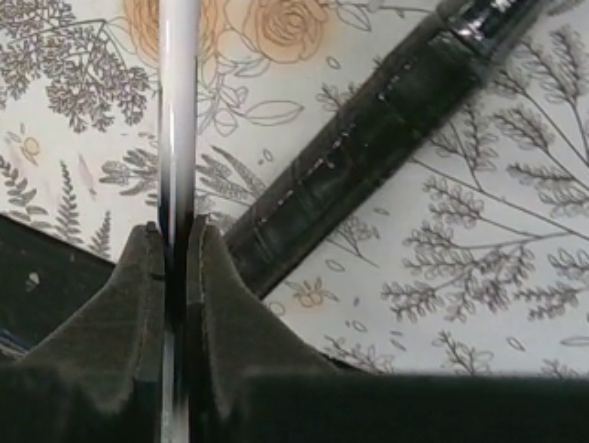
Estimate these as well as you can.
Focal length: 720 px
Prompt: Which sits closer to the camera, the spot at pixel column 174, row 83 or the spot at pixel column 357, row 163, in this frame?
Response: The spot at pixel column 174, row 83

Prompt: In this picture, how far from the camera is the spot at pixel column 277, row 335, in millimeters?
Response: 91 mm

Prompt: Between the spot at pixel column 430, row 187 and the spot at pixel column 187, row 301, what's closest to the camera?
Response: The spot at pixel column 187, row 301

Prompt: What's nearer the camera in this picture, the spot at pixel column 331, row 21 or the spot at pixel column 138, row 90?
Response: The spot at pixel column 331, row 21

